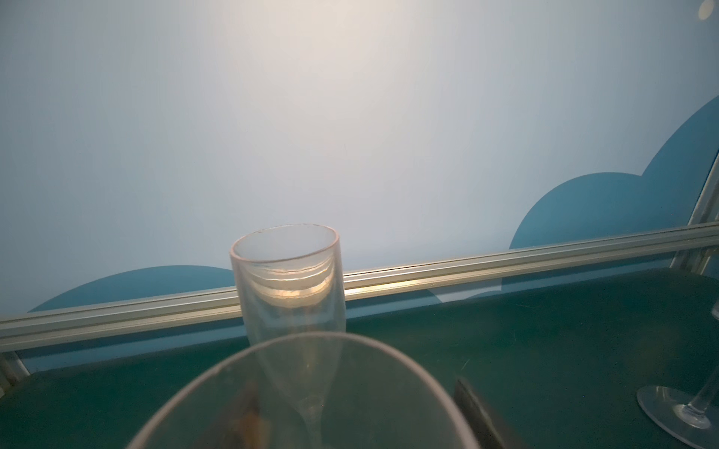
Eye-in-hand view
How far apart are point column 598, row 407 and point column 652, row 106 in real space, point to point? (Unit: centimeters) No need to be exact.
43 centimeters
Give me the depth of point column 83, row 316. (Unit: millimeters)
306 millimeters
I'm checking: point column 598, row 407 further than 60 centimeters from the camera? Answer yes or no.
no
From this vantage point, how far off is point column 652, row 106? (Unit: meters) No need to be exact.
0.39 meters
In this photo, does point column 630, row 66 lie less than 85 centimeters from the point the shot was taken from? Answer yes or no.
yes
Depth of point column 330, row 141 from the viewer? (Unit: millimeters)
317 millimeters
